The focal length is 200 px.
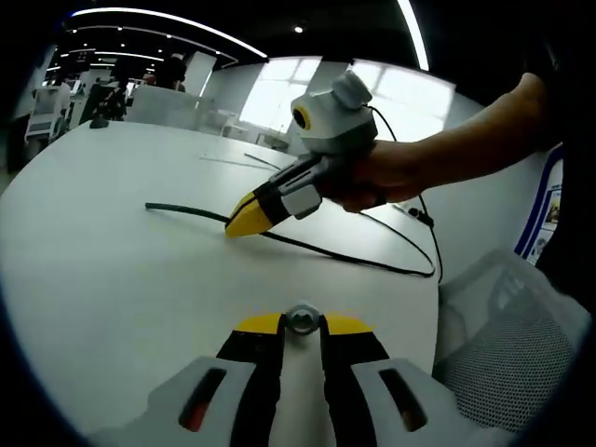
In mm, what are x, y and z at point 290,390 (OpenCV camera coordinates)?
(-7, 96, 84)

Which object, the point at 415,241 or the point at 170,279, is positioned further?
the point at 415,241

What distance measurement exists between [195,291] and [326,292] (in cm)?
12.1

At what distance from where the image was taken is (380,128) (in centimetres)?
236.7

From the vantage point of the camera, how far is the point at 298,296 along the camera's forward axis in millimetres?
165

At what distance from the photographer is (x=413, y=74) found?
189.5 cm

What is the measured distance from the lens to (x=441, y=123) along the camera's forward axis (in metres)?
1.806

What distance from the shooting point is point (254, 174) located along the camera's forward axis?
1.579 feet

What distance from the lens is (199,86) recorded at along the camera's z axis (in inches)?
177.07

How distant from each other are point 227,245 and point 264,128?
412.1cm

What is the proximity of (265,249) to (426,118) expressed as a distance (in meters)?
2.795

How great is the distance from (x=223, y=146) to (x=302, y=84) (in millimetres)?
3420

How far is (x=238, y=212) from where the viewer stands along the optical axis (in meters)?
0.201

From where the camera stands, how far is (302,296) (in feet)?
0.546

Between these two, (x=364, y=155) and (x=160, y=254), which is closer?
(x=160, y=254)

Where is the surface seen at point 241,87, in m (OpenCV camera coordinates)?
(-1.586, -3.646, 4.111)

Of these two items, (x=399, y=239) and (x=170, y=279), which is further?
(x=399, y=239)
